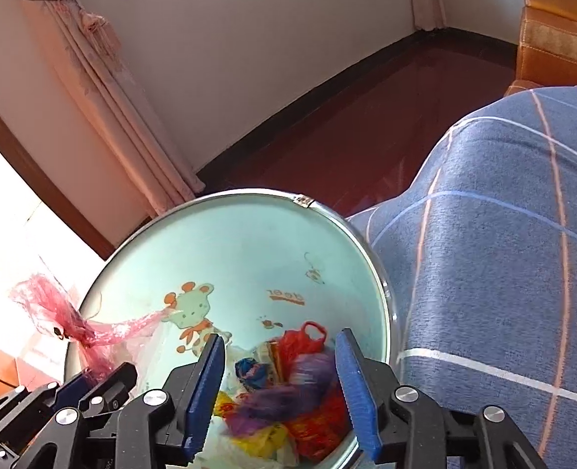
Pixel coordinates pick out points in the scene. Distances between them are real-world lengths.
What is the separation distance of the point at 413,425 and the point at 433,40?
2.66 meters

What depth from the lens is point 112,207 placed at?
0.93 metres

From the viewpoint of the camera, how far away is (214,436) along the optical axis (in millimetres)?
251

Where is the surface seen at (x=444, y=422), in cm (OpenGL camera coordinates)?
(4.0, -4.6, -5.9)

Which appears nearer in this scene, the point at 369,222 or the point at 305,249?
the point at 305,249

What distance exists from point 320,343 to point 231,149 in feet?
3.45

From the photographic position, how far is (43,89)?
58.6 centimetres

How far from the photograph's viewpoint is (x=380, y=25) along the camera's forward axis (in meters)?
1.51

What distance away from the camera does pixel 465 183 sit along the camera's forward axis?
15.8 cm

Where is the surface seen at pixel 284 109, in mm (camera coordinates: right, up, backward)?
(-14, 568, -1318)

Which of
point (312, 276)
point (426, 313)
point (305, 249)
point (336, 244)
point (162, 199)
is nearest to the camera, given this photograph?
point (426, 313)

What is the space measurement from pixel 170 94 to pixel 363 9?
121.9 centimetres

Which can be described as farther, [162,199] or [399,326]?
[162,199]

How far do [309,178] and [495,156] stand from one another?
1.00 meters

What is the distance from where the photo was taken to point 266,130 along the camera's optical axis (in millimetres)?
1299

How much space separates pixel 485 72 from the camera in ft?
4.84

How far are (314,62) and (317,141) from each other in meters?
0.43

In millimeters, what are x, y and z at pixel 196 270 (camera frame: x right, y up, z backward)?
(-82, -31, -264)

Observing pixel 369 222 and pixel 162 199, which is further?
pixel 162 199

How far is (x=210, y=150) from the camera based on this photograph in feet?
3.79

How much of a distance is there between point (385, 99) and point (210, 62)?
89.9 cm

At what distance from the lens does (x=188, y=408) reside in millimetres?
70

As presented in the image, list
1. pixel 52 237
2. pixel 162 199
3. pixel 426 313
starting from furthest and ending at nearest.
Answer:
pixel 52 237
pixel 162 199
pixel 426 313
